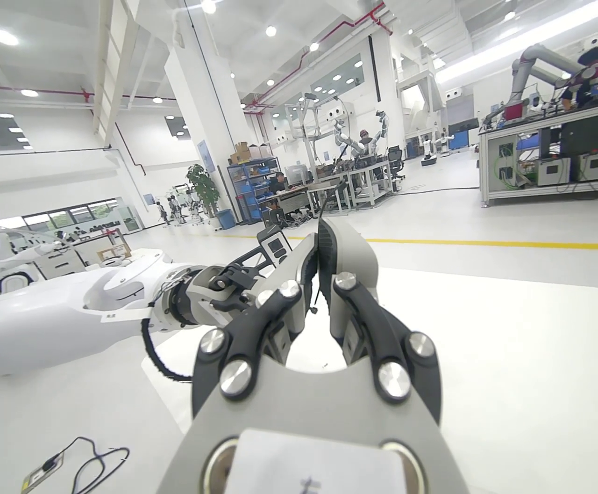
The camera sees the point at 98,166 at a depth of 560 centimeters.
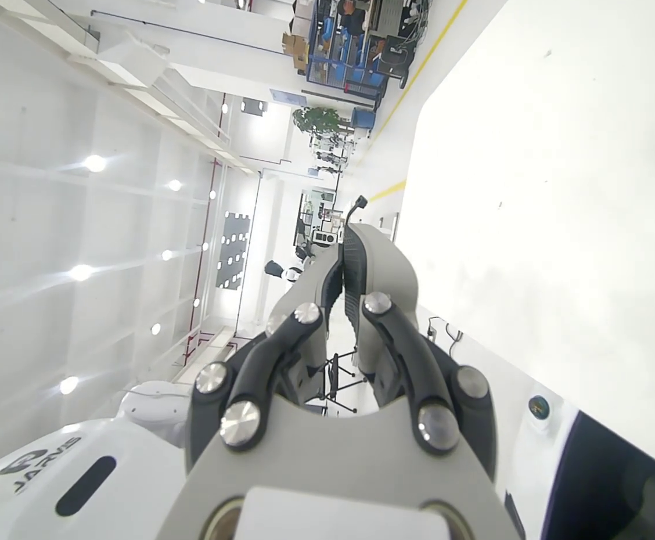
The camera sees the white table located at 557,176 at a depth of 28 centimeters.
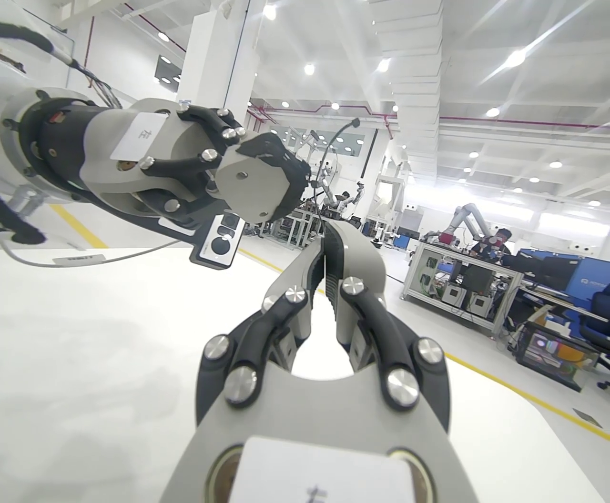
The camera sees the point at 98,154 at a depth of 12 centimeters.
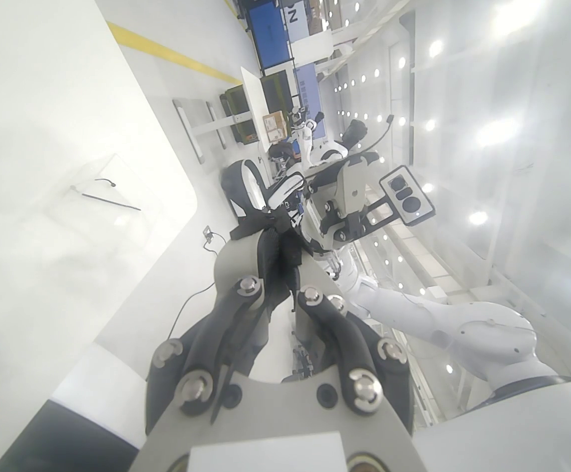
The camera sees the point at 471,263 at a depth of 430 centimeters.
